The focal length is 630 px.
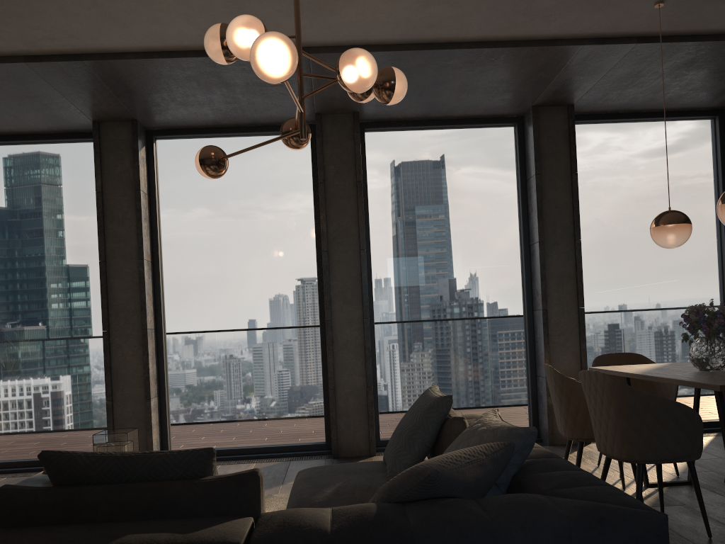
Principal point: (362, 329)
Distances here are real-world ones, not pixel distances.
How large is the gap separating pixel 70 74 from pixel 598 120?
177 inches

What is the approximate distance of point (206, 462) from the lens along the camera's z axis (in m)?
1.87

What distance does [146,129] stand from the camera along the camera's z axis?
5631 millimetres

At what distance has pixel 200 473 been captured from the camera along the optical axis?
6.15 ft

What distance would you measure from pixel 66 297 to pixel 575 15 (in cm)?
468

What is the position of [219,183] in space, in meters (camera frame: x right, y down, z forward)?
(-1.30, -1.33, 5.70)

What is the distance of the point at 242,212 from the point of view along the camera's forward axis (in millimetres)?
5708

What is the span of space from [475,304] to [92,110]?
12.1 feet

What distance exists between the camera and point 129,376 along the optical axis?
212 inches

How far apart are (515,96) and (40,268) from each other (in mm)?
4432

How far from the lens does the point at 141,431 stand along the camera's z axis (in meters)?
5.40

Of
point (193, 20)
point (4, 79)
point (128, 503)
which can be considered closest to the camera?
point (128, 503)

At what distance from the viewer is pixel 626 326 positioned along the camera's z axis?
19.2ft

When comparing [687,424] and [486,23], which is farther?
[486,23]

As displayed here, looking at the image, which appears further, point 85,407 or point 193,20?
point 85,407

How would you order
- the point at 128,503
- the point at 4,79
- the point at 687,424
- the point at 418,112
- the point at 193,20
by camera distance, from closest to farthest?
the point at 128,503 < the point at 687,424 < the point at 193,20 < the point at 4,79 < the point at 418,112

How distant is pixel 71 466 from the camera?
6.08ft

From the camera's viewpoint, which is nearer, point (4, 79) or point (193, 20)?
point (193, 20)

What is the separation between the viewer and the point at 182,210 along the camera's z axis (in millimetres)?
5687

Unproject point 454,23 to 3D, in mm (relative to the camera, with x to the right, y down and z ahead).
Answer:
(594, -1983, 4049)

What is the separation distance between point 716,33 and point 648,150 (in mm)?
1543

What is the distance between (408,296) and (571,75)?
88.6 inches

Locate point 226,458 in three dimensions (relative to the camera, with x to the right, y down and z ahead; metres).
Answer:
(-1.22, 1.15, 5.57)
